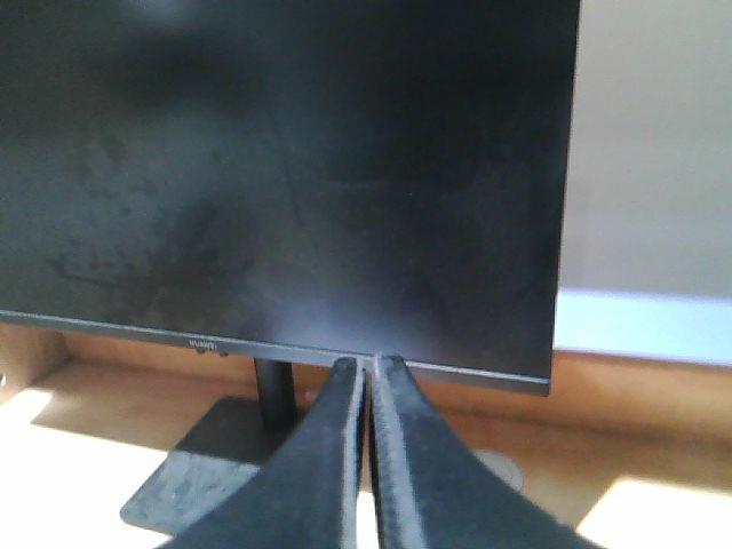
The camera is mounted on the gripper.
How far is point <439, 347> located from point <244, 80>, in cm? Number only.
22.7
How far is point <546, 452> located from point <152, 492>, in cm? Number only.
37.5
How far is point <519, 228> located from point <196, 340>, in cm? Number only.
27.3
Report the depth value at point <244, 80>. [cm] Number only.
37.9
From the camera, how far is point <546, 452>, in cm? Number only.
56.0
Give the depth of point <152, 492> relative to the camera. [cm] Number only.
52.1
